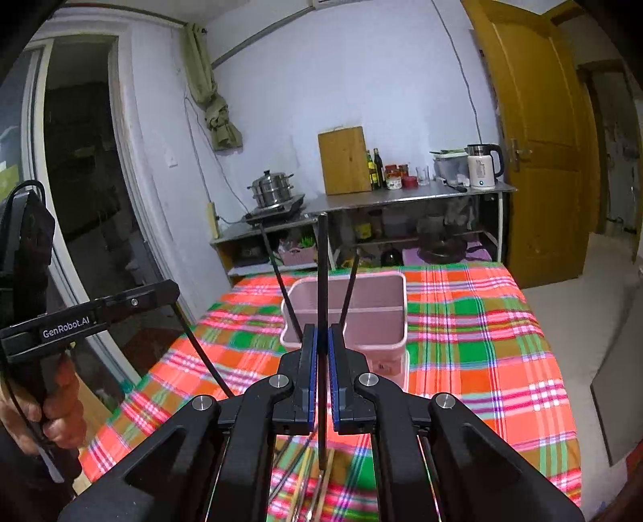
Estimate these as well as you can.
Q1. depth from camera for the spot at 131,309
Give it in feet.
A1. I'd say 0.4 ft.

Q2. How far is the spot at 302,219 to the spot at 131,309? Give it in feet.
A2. About 4.1 ft apart.

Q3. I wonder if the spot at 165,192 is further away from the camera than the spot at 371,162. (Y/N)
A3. N

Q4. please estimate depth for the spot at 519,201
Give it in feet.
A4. Around 3.4 ft.

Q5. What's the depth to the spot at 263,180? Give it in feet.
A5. Estimated at 4.6 ft.

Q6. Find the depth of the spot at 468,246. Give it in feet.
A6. 4.2 ft from the camera.

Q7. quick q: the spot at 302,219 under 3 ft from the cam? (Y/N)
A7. N

